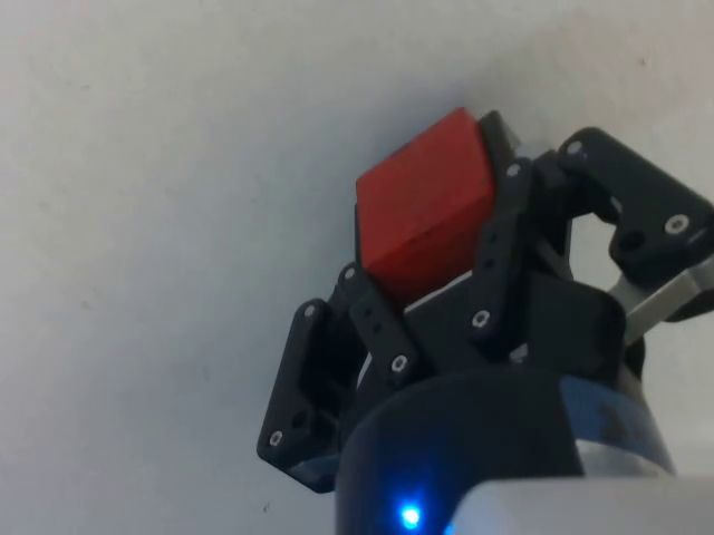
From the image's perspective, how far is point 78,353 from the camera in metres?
0.405

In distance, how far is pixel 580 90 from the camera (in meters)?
0.287

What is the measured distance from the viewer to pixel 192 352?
40.6cm

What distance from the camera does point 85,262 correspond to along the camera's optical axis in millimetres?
352

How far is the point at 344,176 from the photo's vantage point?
31.6 centimetres

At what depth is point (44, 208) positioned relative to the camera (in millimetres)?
327

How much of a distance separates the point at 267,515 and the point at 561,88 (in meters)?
0.414

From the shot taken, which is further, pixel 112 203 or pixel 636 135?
pixel 112 203

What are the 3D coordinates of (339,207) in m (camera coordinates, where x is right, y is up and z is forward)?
(-0.009, 0.035, 0.329)

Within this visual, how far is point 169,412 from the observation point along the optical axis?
44.9 centimetres

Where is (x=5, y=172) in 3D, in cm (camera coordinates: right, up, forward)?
(-16.2, 4.9, 31.2)

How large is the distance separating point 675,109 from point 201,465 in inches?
15.10

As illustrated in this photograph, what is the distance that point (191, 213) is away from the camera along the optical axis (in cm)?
33.0

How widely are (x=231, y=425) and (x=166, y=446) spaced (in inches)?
2.12

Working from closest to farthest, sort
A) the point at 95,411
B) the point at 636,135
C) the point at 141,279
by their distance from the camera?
the point at 636,135
the point at 141,279
the point at 95,411

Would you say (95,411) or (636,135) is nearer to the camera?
(636,135)

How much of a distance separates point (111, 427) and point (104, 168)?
0.712 ft

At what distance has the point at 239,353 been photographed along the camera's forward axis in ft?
1.337

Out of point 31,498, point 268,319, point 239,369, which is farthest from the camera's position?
point 31,498

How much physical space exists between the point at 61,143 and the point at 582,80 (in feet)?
0.740

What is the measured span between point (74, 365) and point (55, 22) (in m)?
0.218

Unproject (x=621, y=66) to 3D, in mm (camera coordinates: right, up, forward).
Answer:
(107, 87, 279)

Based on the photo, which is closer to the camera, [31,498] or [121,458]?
[121,458]
